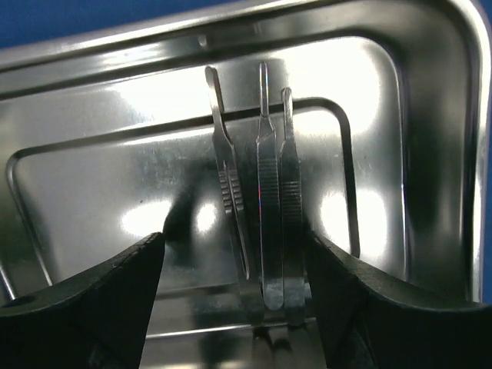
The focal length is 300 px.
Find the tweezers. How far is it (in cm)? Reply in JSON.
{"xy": [248, 280], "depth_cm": 16.2}
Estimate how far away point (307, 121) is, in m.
0.14
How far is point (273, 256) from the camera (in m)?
0.16
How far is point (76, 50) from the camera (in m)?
0.10
